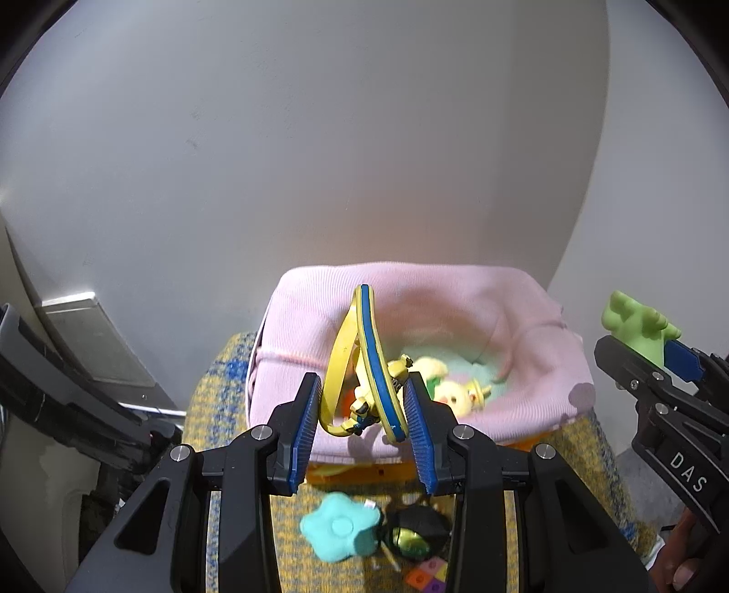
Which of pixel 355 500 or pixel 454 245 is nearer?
pixel 355 500

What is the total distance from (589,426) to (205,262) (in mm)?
623

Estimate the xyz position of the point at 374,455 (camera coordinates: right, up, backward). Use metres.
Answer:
(0.009, -0.095, -0.166)

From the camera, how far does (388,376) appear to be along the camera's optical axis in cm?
10.5

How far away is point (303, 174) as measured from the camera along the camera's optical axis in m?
0.306

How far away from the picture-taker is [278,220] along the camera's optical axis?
1.128ft

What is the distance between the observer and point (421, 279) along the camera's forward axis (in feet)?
0.978

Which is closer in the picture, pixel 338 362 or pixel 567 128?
pixel 338 362

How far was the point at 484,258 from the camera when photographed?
41.3cm

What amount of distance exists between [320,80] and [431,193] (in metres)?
0.198

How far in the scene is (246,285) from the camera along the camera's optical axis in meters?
0.409

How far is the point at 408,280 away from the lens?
297 mm

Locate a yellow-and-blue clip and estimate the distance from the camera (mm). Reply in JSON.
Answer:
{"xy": [369, 365], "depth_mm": 107}

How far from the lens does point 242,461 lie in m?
0.061

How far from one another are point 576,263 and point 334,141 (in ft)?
1.429

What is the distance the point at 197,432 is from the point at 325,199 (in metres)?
0.342

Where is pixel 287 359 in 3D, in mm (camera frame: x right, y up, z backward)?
(-58, -39, -213)

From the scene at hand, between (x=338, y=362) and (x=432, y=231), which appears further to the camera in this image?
(x=432, y=231)
